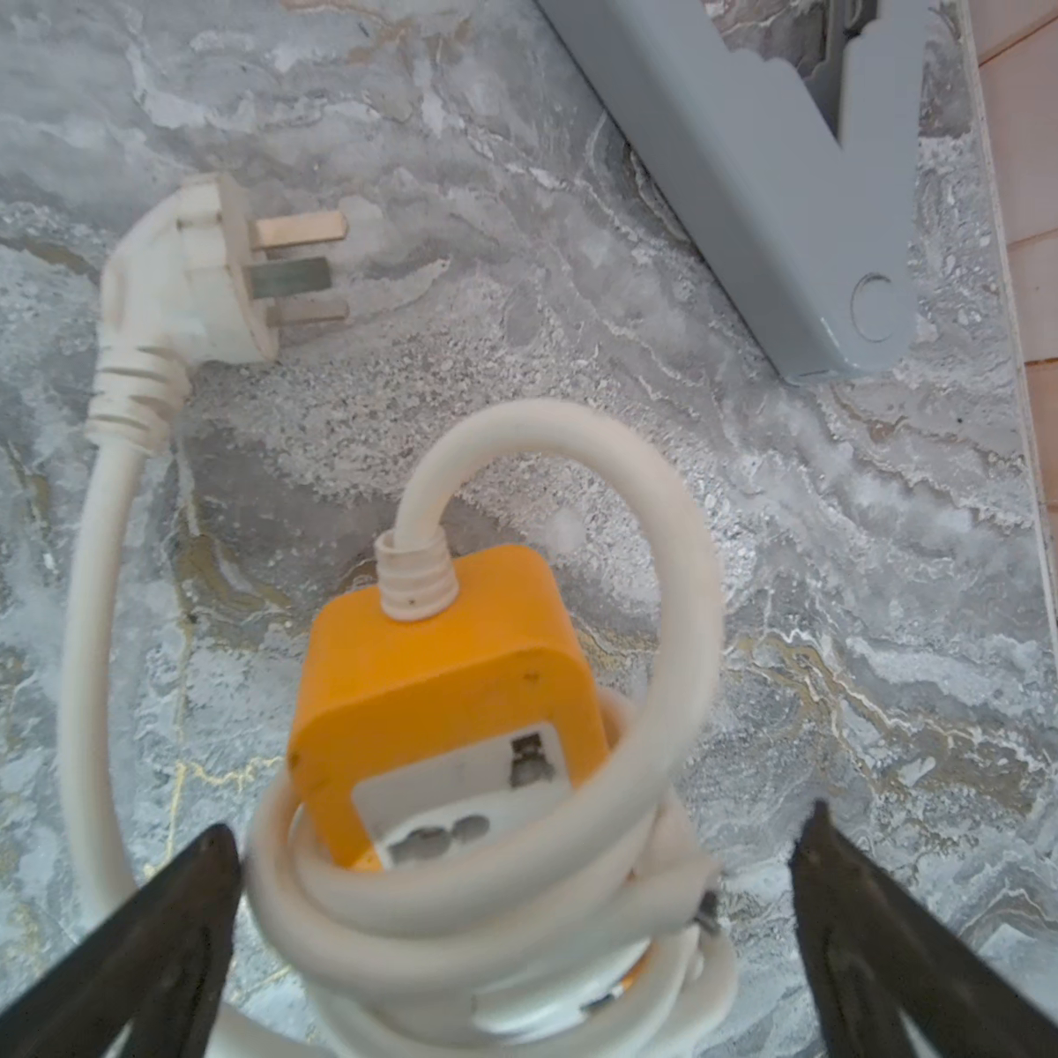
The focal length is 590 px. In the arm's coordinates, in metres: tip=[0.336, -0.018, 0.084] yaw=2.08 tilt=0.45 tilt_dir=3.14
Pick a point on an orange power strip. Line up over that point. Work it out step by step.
Orange power strip: at (443, 678)
Spot straight below the gripper: (465, 694)
Offset right in the image ~ -0.014 m
Offset up in the image ~ 0.028 m
Image right, in the arm's axes = (cos(yaw), sin(yaw)) = (cos(2.08), sin(2.08)) = (-0.487, 0.873)
Image up, in the arm's axes = (-sin(yaw), cos(yaw)) = (-0.873, -0.487)
Move = offset right * image right + offset up * image up = -0.014 * (-0.487, 0.873) + 0.028 * (-0.873, -0.487) = (-0.018, -0.026) m
Goal = tip + move = (0.336, -0.018) + (-0.018, -0.026) = (0.318, -0.044) m
Length of the move = sqrt((-0.018)**2 + (-0.026)**2) = 0.032 m
Lined up to begin with (within 0.02 m)? 0.032 >= 0.02, so no
